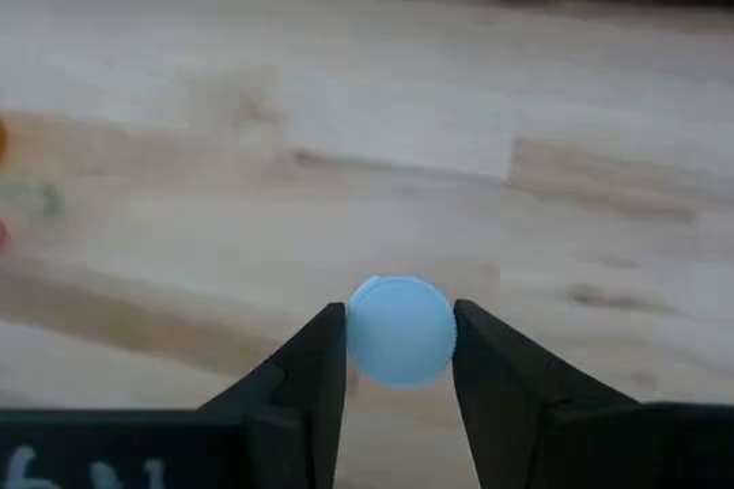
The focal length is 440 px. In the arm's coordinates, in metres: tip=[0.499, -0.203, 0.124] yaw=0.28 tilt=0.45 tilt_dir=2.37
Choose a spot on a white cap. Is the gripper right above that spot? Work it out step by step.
White cap: at (400, 330)
Where the gripper would land: (392, 321)
Gap right in the image ≈ 0.004 m
Gap up in the image ≈ -0.001 m
Image right, in the arm's axes = (cos(yaw), sin(yaw)) = (cos(0.28), sin(0.28)) = (0.961, 0.276)
Image up, in the arm's axes = (-sin(yaw), cos(yaw)) = (-0.276, 0.961)
Move = gap right × image right + gap up × image up = 0.004 × (0.961, 0.276) + (-0.001) × (-0.276, 0.961) = (0.004, 0.000) m
New position = tip + move = (0.499, -0.203) + (0.004, 0.000) = (0.503, -0.203) m
Distance to move = √(0.004² + 0.000²) = 0.004 m
Lined up (within 0.02 m)? 0.004 < 0.02, so yes
